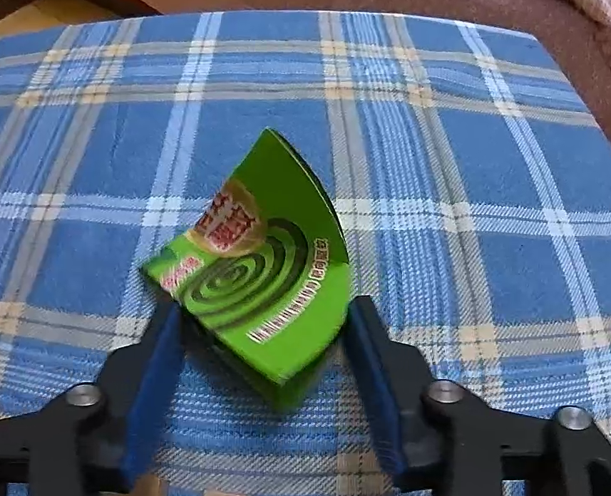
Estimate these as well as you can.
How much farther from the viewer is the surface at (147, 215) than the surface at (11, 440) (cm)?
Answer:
8.3 cm
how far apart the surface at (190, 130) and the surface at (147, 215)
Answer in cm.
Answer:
4.5 cm
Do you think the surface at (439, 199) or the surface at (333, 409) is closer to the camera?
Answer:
the surface at (333, 409)
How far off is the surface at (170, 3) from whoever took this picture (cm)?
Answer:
93.9 cm
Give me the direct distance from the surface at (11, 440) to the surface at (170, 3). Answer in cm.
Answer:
112.1 cm
